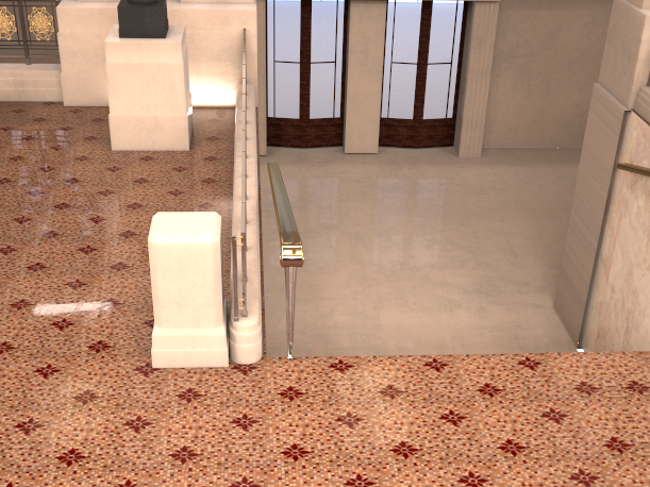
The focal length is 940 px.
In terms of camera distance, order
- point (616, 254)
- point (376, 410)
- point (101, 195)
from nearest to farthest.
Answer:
point (376, 410), point (101, 195), point (616, 254)

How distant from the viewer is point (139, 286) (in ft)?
20.8

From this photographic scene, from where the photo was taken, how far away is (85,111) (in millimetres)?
9727

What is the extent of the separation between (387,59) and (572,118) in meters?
3.74

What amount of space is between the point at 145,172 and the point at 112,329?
8.80ft

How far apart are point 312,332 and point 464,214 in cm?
455

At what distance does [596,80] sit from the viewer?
58.4 ft

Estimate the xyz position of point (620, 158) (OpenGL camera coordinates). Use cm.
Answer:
(325, 91, -1052)

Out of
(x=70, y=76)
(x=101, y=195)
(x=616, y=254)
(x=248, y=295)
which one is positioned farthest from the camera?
(x=616, y=254)

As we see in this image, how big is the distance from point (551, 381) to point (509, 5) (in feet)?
42.2

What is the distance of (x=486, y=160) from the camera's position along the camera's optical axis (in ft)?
57.7

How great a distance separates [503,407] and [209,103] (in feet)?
19.0

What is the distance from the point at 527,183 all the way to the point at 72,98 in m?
9.07

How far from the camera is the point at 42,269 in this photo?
21.4 feet

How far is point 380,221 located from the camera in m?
14.9

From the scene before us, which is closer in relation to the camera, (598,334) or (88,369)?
(88,369)

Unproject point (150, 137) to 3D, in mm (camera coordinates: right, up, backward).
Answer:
(-1579, 943, -8691)

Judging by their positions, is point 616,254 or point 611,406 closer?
point 611,406

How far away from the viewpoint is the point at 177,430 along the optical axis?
487cm

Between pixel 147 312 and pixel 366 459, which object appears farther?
pixel 147 312

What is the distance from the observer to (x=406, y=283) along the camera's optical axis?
13.0m

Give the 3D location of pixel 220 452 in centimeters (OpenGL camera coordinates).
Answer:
(-53, -107, -471)

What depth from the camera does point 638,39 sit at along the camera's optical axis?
33.1 feet
